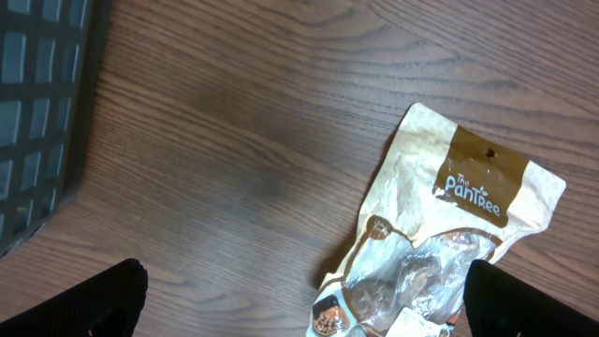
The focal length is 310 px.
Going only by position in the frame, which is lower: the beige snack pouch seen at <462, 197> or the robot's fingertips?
The robot's fingertips.
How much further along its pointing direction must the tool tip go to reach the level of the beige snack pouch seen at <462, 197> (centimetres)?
~13.9 cm.
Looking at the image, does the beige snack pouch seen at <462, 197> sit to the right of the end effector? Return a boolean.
True
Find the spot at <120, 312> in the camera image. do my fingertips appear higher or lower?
Higher.
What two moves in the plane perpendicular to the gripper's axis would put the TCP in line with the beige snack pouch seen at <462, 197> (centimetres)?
Right by 13.0 cm, down by 5.5 cm.
